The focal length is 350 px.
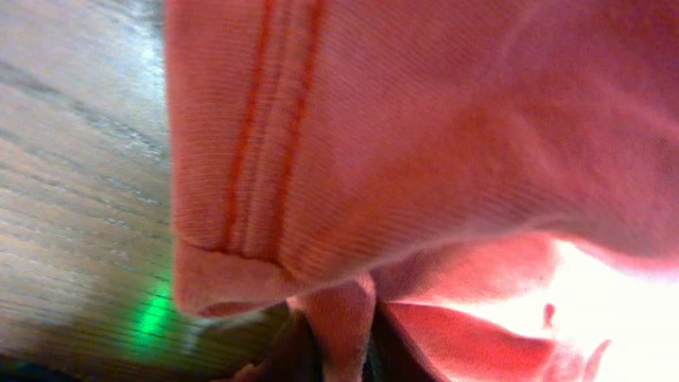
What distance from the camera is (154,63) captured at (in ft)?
0.19

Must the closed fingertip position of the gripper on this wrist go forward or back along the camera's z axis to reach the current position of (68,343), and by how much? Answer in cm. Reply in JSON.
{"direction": "forward", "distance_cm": 2.1}

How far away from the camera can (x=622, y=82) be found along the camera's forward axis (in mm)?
61

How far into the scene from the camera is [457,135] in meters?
0.06

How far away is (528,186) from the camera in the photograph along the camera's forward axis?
6.5cm

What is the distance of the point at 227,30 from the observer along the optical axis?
5.1 centimetres

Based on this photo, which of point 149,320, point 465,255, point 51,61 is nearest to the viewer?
point 51,61

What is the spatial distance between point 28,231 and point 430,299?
0.344ft

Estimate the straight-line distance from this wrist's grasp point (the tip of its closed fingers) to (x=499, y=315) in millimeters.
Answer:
53

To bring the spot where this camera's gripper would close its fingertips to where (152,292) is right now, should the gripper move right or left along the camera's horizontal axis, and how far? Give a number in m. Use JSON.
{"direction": "left", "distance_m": 0.055}

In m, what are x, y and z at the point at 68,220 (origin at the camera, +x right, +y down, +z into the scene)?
(-0.065, 0.007, 0.081)

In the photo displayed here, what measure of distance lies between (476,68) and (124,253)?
9.3cm

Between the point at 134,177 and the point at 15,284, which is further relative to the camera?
the point at 15,284

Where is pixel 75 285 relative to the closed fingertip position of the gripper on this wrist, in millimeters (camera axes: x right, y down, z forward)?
(-74, -7, 1)

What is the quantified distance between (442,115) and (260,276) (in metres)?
0.05

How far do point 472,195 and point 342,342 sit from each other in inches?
1.60

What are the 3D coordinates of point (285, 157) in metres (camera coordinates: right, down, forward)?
(-0.010, -0.006, 0.059)

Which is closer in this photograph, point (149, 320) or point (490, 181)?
point (490, 181)

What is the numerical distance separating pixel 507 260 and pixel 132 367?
13.8cm

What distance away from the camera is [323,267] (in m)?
0.07

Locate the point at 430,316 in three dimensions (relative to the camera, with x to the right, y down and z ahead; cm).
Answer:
(2.7, 3.8, 10.5)

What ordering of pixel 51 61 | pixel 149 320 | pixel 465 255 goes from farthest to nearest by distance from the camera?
pixel 149 320 > pixel 465 255 > pixel 51 61

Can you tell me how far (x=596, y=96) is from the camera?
0.206 feet

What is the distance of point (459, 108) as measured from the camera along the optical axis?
0.06m

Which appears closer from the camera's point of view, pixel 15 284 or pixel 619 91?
pixel 619 91

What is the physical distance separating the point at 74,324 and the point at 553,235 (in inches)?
5.58

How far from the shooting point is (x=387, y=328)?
7.2cm
